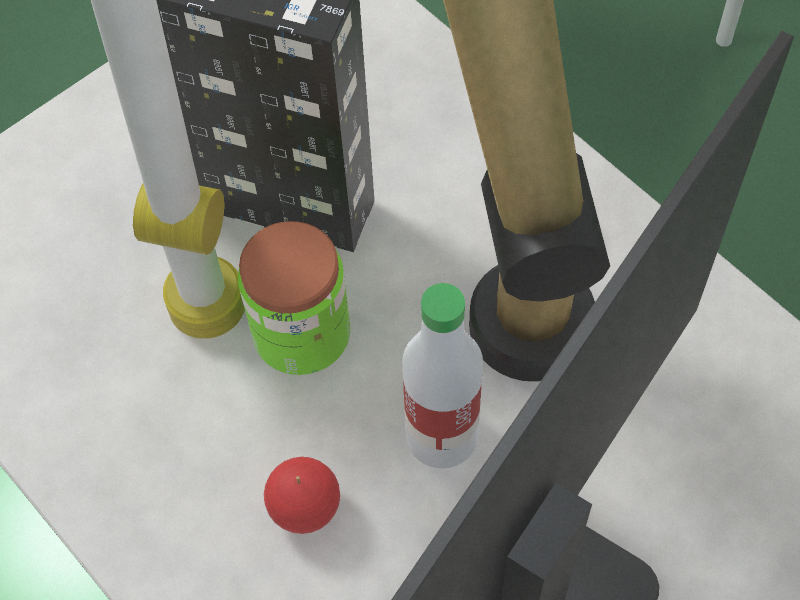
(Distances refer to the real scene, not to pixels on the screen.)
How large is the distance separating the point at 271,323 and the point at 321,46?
23.1 cm

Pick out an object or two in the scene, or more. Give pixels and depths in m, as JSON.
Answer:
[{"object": "bottle", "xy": [442, 382], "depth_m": 0.981}]

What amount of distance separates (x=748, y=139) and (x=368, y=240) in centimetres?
48.5

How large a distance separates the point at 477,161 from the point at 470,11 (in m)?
0.501

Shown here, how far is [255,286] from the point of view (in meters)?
1.058

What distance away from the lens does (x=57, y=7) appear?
8.086 feet

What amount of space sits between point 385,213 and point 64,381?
32.0 cm

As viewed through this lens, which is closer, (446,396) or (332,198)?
(446,396)

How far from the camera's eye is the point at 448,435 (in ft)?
3.454

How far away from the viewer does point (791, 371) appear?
3.765 ft

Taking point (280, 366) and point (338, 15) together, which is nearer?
point (338, 15)

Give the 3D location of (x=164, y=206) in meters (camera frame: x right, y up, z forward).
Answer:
(-0.177, 0.070, 1.017)

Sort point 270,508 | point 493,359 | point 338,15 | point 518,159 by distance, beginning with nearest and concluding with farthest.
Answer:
point 518,159 < point 338,15 < point 270,508 < point 493,359

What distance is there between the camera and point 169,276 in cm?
116.7

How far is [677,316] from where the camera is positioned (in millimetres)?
937

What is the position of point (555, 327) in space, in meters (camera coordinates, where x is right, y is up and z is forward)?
(0.128, -0.023, 1.116)

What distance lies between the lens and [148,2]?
0.849 meters

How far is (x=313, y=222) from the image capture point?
1.190 meters
